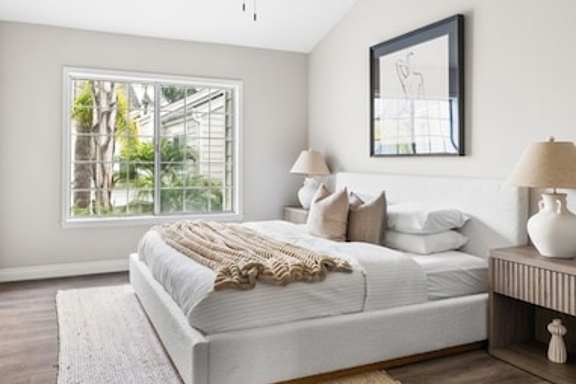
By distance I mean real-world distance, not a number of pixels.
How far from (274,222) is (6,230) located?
2.57 metres

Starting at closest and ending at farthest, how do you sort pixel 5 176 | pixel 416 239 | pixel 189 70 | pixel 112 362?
pixel 112 362
pixel 416 239
pixel 5 176
pixel 189 70

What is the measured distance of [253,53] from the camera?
5197 mm

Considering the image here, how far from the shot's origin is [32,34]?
4.16 m

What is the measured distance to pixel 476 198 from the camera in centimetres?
327

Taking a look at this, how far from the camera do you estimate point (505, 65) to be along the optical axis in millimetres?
3122

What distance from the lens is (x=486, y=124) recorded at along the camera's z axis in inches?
130

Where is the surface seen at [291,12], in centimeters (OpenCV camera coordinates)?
(2, -185, 458)

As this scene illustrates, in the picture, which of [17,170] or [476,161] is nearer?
[476,161]

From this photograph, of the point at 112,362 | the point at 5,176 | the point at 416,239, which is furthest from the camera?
the point at 5,176

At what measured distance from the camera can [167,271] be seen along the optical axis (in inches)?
105

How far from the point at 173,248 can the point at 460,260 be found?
72.7 inches

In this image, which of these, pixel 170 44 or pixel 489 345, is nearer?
pixel 489 345

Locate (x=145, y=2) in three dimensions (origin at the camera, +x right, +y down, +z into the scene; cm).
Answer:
(-134, -178, 408)

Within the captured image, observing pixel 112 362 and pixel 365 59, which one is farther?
pixel 365 59

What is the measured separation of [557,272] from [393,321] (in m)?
0.86

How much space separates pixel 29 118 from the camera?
4201 mm

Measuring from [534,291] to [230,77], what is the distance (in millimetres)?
3678

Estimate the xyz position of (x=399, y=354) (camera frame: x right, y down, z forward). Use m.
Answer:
(0.61, 0.90, 2.63)

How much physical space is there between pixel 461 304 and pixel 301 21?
3299 mm

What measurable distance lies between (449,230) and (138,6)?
336 centimetres

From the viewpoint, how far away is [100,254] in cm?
459

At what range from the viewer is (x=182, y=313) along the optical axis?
2368 mm
